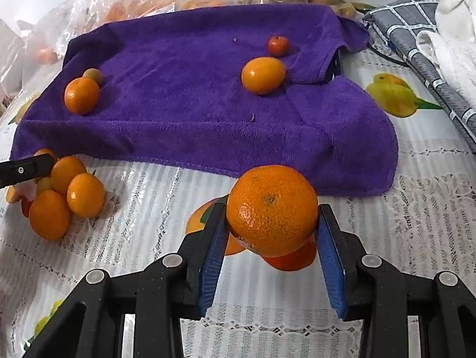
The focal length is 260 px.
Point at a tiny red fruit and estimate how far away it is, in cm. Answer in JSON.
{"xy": [277, 44], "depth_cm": 25.4}
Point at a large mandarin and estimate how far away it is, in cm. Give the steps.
Position in the image: (271, 210)
Edges: (237, 180), (307, 239)
Size in the image = √((307 − 237)² + (239 − 180)²) = 92 px
Physical size ≈ 3.9 cm
Depth = focal length × physical size / size in the image = 260 × 3.9 / 92 = 11.0 cm
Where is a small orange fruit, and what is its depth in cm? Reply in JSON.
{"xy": [262, 75], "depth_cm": 21.0}
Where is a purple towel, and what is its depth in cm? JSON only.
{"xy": [198, 109], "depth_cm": 22.2}
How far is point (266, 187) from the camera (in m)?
0.11
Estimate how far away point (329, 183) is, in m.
0.16
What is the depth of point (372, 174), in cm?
15.8
